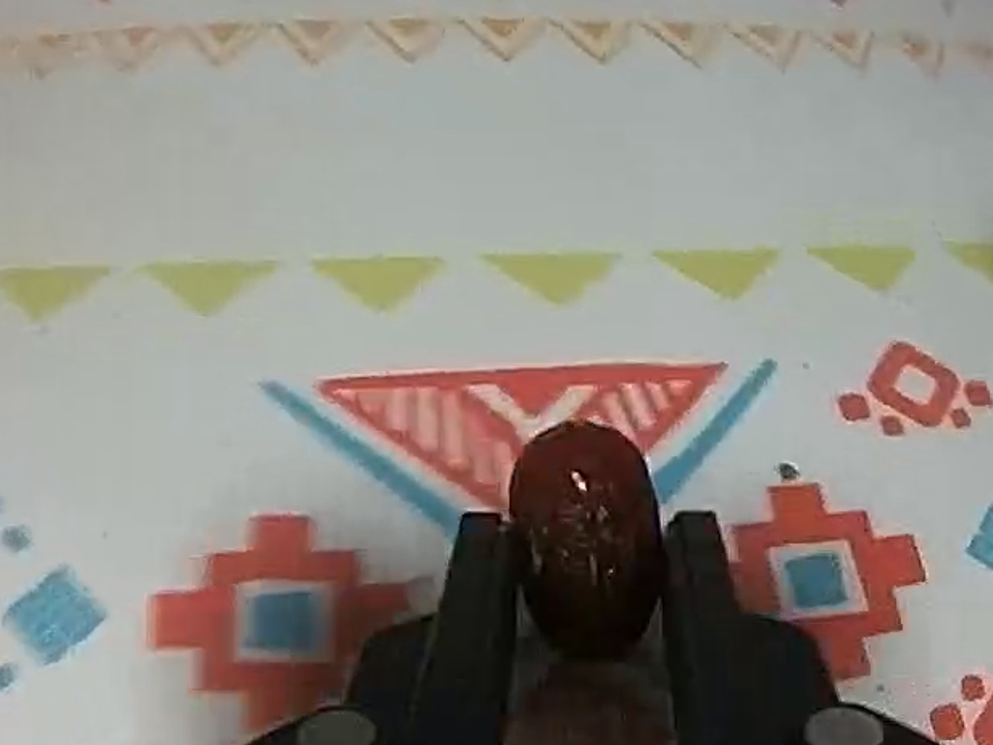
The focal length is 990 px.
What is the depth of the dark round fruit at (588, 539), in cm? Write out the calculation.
Physical size: about 3.1 cm
Edges: (569, 423), (608, 658)
Apparent size = sqrt((608 - 569)^2 + (658 - 423)^2) = 238 px
Distance from the camera = focal length * physical size / apparent size = 990 * 3.1 / 238 = 12.9 cm
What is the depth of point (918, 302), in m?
0.18
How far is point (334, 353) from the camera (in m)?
0.16
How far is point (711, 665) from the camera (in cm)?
9.0
